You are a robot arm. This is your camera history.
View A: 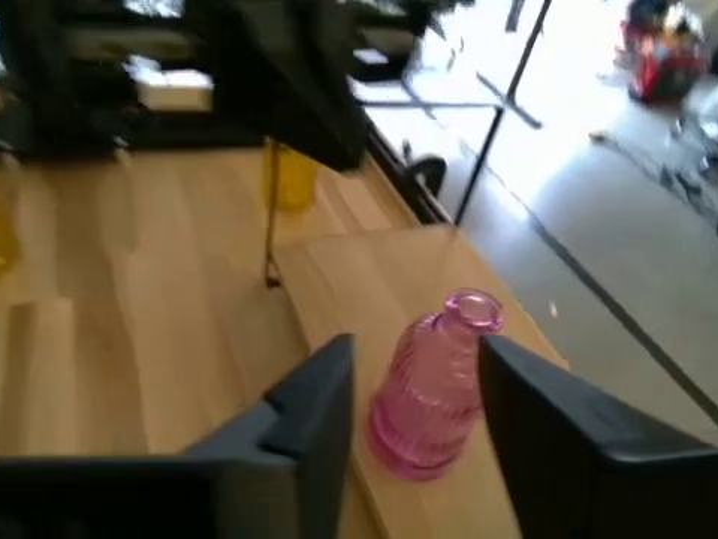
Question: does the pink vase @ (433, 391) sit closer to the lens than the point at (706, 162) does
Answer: yes

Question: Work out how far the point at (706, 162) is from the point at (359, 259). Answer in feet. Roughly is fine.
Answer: 11 feet

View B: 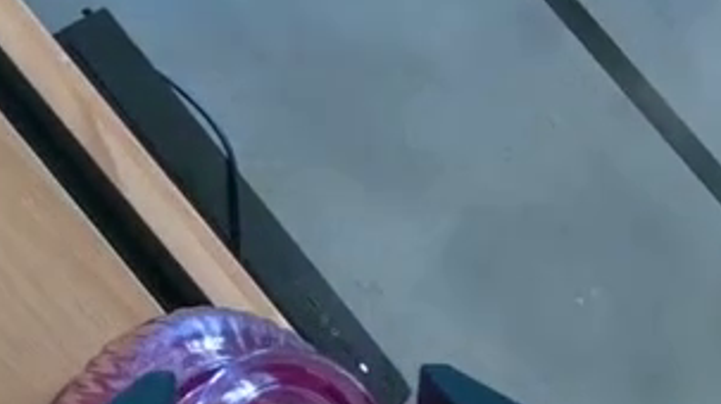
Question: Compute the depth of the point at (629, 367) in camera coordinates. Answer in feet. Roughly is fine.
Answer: 5 feet

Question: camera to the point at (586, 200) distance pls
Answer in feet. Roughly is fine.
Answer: 5 feet

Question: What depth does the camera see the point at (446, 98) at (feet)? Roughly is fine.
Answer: 5 feet

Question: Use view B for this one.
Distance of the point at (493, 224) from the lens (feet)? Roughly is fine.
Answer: 5 feet

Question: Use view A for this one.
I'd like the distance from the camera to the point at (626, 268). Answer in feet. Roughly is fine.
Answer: 7 feet

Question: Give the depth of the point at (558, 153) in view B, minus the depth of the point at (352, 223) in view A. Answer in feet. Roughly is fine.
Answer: 3 feet

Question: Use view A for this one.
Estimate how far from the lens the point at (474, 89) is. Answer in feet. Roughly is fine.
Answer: 11 feet

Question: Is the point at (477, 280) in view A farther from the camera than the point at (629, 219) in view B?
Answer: no

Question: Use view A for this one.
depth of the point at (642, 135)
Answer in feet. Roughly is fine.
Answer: 11 feet

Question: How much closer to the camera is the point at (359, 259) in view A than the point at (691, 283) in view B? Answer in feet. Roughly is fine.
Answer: 4 feet

